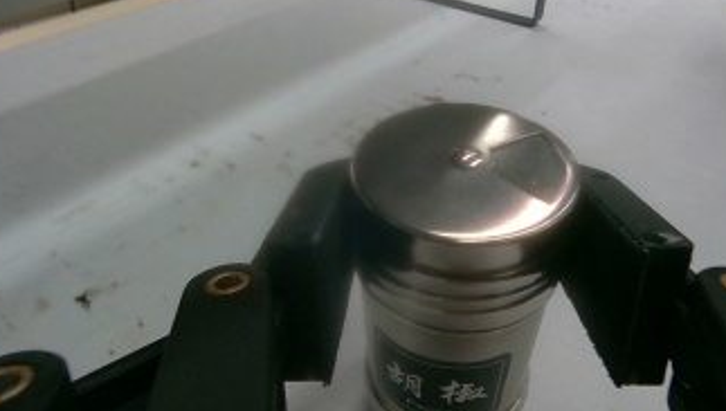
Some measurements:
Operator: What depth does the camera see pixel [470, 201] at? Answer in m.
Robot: Approx. 0.068 m.
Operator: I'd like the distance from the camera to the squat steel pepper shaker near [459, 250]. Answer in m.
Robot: Approx. 0.064 m.
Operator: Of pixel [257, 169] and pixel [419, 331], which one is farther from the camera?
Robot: Pixel [257, 169].
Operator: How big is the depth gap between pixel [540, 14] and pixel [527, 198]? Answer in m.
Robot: Approx. 0.254 m.
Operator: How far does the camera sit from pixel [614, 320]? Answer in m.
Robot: Approx. 0.074 m.
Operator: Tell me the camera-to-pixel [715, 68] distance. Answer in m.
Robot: Approx. 0.272 m.
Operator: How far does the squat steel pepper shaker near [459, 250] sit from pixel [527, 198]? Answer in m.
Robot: Approx. 0.013 m.
